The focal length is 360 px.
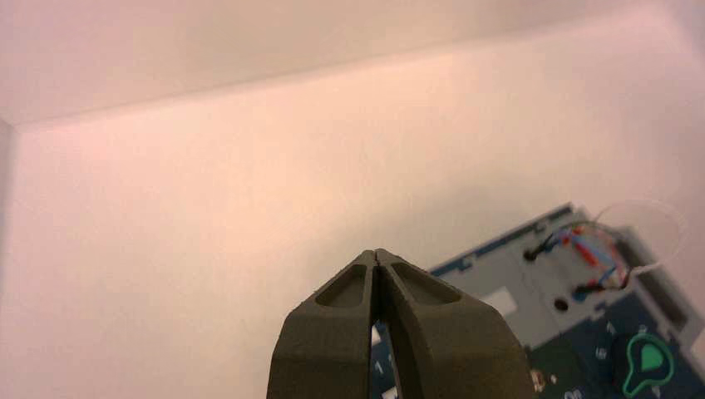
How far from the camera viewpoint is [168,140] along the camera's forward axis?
1.760ft

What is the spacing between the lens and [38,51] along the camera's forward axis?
1.436ft

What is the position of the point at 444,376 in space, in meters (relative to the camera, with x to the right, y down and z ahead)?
(0.018, 0.034, 0.069)

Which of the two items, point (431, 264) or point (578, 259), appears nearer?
point (578, 259)

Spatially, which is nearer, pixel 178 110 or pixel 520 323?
pixel 520 323

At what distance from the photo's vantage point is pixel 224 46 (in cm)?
50.5

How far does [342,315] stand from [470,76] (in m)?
0.616

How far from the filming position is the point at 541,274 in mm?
367

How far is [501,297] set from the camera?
0.356 meters

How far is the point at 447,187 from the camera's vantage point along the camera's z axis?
518mm

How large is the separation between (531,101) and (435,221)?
0.931 feet

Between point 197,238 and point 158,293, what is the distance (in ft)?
0.260

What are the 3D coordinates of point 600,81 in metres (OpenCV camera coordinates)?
(0.432, -0.208, 0.619)

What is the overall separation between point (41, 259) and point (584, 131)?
79.6cm

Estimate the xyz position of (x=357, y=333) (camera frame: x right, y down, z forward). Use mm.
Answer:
(1, 28, 76)

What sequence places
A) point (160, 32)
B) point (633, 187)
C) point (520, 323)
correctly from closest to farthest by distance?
point (520, 323) → point (160, 32) → point (633, 187)

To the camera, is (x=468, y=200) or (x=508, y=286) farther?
(x=468, y=200)

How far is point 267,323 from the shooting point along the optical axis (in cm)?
42.9

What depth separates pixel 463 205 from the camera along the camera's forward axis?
506mm

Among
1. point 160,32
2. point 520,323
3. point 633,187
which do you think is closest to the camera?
point 520,323

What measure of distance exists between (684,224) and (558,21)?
1.301 feet

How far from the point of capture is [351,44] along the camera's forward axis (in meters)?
0.562

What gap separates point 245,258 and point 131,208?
17.7 centimetres
